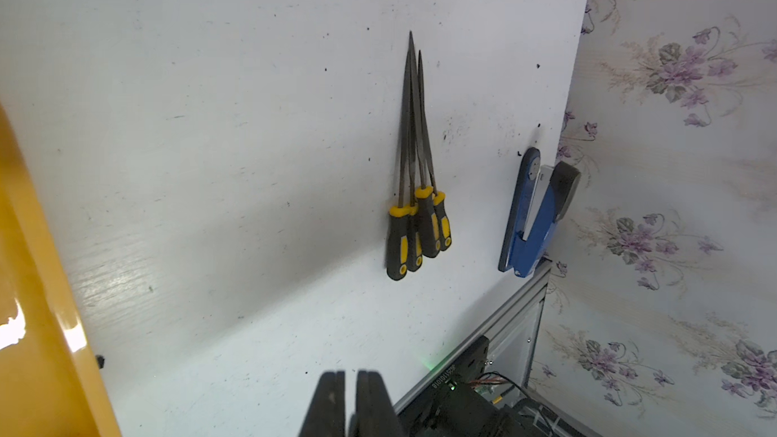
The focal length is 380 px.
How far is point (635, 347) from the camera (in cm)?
60.8
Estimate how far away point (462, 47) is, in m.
0.329
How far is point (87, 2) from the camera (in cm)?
15.1
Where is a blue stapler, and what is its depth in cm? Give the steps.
Pixel: (547, 185)
Endpoints: (516, 275), (551, 167)
Size in the image = sqrt((551 - 516)**2 + (275 - 167)**2) = 114 px
True size ~ 14.0 cm
Depth = focal length * true size / size in the image = 380 * 14.0 / 114 = 46.7 cm
